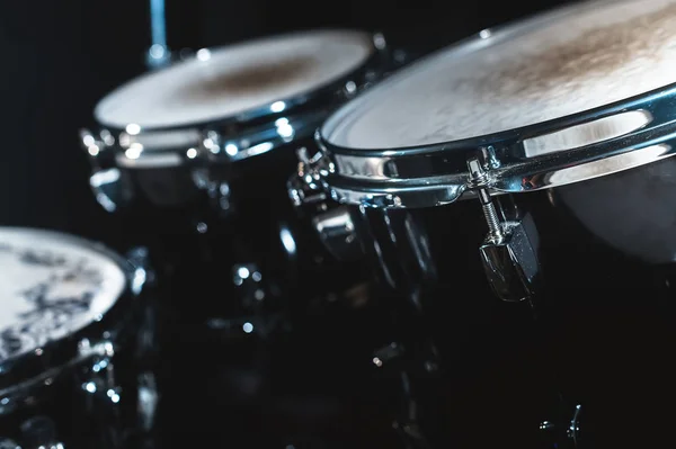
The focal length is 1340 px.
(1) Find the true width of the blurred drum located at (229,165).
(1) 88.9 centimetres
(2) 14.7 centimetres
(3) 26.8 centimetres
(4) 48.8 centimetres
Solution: (3)
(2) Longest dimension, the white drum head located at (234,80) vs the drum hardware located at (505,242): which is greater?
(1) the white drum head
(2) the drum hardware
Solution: (1)
